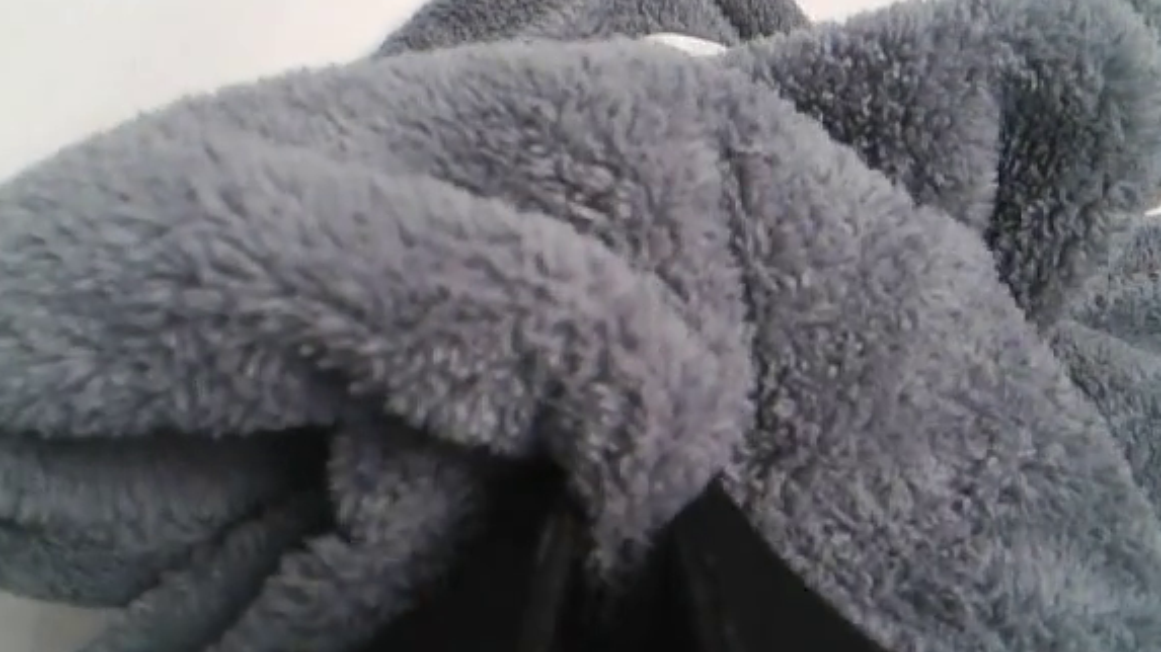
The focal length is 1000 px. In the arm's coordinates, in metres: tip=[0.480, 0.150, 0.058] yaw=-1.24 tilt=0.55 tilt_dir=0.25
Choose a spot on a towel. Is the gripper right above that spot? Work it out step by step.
Towel: at (845, 268)
Going straight down, the gripper lands at: (621, 589)
Offset right in the picture ≈ 0.027 m
Offset up in the picture ≈ 0.039 m
Picture right, in the arm's axes = (cos(yaw), sin(yaw)) = (cos(-1.24), sin(-1.24)) = (0.325, -0.946)
Picture up, in the arm's axes = (-sin(yaw), cos(yaw)) = (0.946, 0.325)
Move = offset right · picture right + offset up · picture up = 0.027 · (0.325, -0.946) + 0.039 · (0.946, 0.325) = (0.046, -0.013) m
Goal = tip + move = (0.480, 0.150) + (0.046, -0.013) = (0.526, 0.137) m
Distance to move = √(0.046² + (-0.013)²) = 0.048 m
Lined up (within 0.02 m)? 0.048 ≥ 0.02, so no
